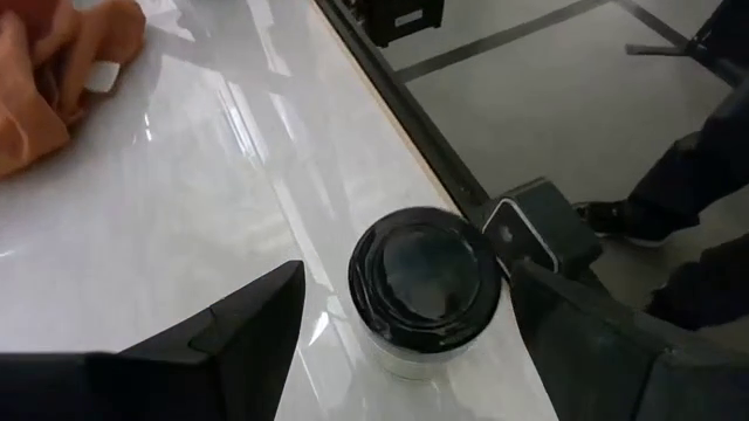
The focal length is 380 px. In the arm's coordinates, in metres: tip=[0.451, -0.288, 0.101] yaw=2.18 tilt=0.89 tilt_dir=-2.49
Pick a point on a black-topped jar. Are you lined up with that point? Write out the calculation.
Black-topped jar: at (424, 281)
Spot straight below the gripper: (411, 283)
Error right in the picture ~ 0.003 m
Error up in the picture ~ 0.001 m
Picture right, in the arm's axes = (cos(yaw), sin(yaw)) = (cos(2.18), sin(2.18)) = (-0.572, 0.820)
Picture up, in the arm's axes = (-sin(yaw), cos(yaw)) = (-0.820, -0.572)
Move = error right * picture right + error up * picture up = 0.003 * (-0.572, 0.820) + 0.001 * (-0.820, -0.572) = (-0.003, 0.002) m
New position = tip + move = (0.451, -0.288) + (-0.003, 0.002) = (0.448, -0.286) m
Distance to move = sqrt((-0.003)**2 + 0.002**2) = 0.004 m
Lined up (within 0.02 m)? 0.004 < 0.02, so yes
